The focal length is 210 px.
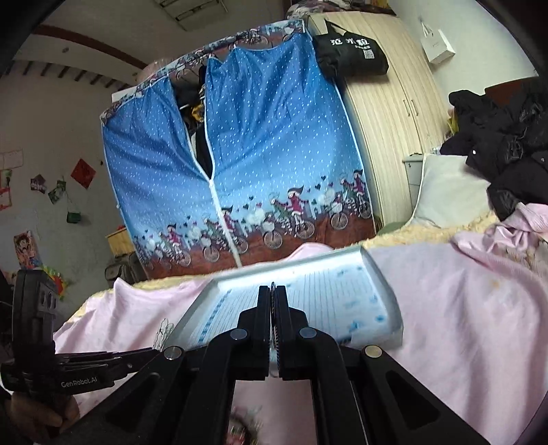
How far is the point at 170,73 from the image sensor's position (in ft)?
2.945

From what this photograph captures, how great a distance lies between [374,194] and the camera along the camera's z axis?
103.1 centimetres

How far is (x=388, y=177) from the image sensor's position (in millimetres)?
985

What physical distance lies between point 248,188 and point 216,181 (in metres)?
0.183

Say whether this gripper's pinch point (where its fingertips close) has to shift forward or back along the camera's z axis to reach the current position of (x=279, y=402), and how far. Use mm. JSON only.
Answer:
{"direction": "forward", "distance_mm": 52}

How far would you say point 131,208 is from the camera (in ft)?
3.825

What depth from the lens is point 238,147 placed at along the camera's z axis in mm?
1007

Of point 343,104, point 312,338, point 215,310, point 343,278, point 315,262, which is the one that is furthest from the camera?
point 343,104

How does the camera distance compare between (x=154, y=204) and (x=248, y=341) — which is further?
(x=154, y=204)

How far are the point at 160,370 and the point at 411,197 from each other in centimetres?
127.0

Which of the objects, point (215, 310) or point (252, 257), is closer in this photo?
point (215, 310)

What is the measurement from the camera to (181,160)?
1.027 metres

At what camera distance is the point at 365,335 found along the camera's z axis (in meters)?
0.229

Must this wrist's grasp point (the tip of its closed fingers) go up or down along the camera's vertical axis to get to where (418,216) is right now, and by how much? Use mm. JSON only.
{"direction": "up", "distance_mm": 109}

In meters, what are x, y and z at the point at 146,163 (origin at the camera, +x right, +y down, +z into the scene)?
(-0.765, -0.461, 1.076)

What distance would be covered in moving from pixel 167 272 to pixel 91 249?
5.022 ft

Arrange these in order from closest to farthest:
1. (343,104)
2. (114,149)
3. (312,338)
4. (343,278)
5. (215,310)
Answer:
(312,338) → (343,278) → (215,310) → (343,104) → (114,149)

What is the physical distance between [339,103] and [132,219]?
4.709 ft

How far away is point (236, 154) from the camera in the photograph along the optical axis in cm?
101.2

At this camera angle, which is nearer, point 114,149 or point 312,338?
point 312,338

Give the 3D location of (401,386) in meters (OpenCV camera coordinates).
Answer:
(0.043, 0.048, 0.046)

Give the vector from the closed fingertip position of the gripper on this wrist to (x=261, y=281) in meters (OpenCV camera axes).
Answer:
(-0.020, 0.058, 0.328)

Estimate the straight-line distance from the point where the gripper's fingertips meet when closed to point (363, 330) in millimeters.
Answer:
182

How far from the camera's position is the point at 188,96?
0.955m

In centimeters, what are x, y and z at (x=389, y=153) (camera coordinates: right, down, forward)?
(64.5, -46.1, 94.0)

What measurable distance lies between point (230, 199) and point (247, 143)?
11.89 inches

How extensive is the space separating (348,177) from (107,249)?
2616mm
